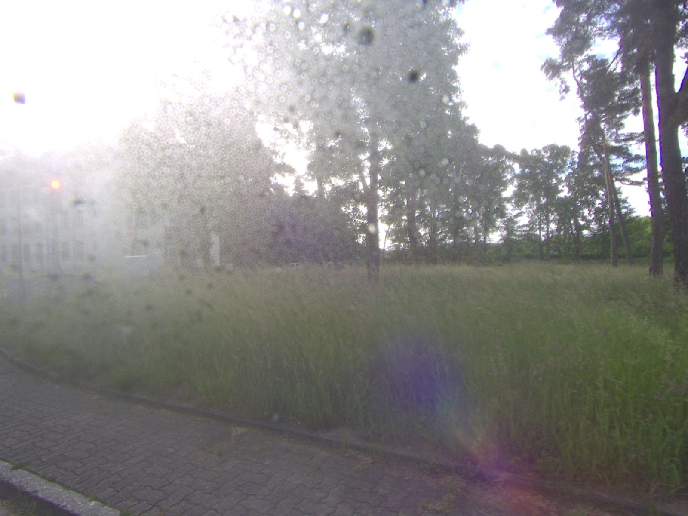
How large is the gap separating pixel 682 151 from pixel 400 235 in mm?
41831

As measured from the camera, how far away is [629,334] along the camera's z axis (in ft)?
11.6

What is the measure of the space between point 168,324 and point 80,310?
99.2 inches

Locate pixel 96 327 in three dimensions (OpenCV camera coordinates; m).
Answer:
(-3.32, 0.89, 5.60)

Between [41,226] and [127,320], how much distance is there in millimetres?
59286

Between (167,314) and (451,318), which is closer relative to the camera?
(451,318)

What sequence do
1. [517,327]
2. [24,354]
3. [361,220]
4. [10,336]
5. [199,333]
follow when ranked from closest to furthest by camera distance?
[517,327]
[199,333]
[24,354]
[10,336]
[361,220]

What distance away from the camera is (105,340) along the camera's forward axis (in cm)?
549

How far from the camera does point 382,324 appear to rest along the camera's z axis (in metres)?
4.28

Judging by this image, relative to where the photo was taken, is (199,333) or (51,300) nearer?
(199,333)

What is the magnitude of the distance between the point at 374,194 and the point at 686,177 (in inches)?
462

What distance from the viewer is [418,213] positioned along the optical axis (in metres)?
50.2

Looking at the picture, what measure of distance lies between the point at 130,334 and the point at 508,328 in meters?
4.57

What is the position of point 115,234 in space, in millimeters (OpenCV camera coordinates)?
(-25481, -2467, 46733)

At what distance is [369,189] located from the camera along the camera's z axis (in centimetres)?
2192

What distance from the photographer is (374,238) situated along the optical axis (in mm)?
19566

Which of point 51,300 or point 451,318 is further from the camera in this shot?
point 51,300

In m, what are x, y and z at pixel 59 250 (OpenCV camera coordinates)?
(-34.65, -0.82, 51.00)

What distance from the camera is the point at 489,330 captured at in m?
3.68

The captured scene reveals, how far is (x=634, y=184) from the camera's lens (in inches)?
1731

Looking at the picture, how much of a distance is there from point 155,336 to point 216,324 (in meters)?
0.80

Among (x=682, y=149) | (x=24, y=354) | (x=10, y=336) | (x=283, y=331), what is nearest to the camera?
(x=283, y=331)

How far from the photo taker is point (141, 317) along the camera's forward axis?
5.29 m
